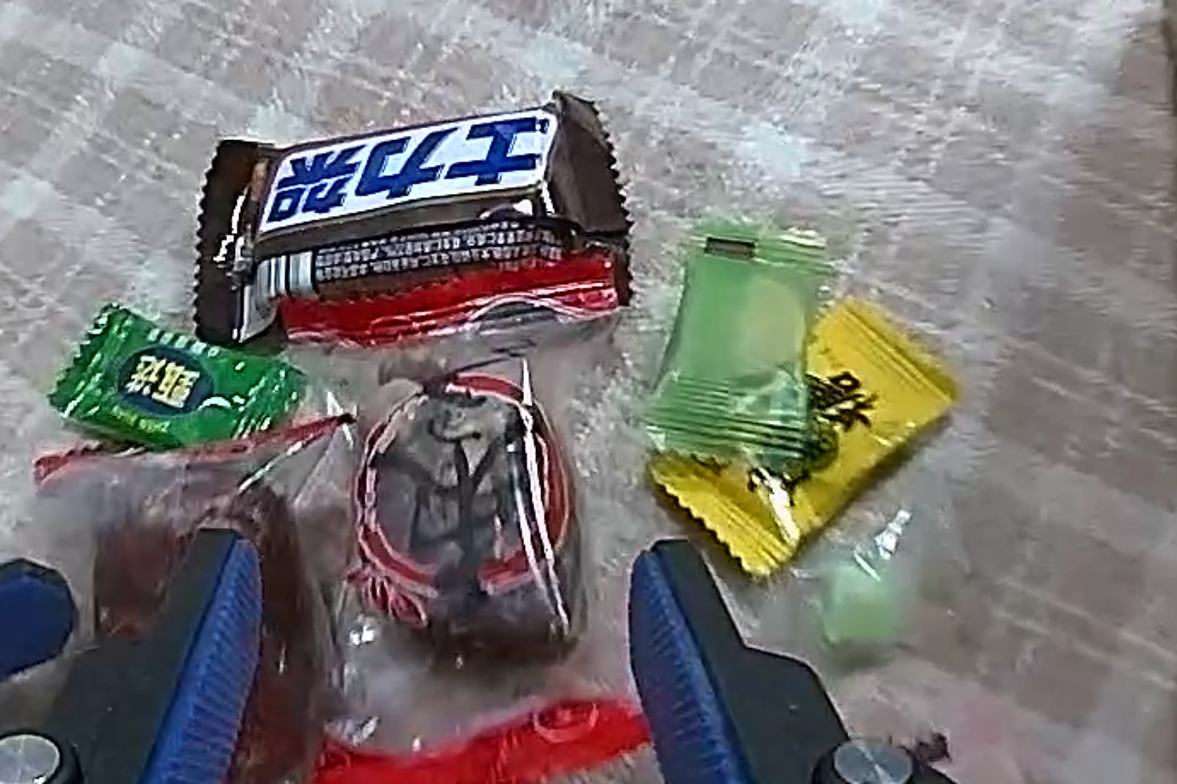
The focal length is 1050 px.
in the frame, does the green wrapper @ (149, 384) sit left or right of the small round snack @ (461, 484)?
Left.
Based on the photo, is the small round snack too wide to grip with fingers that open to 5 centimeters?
No.
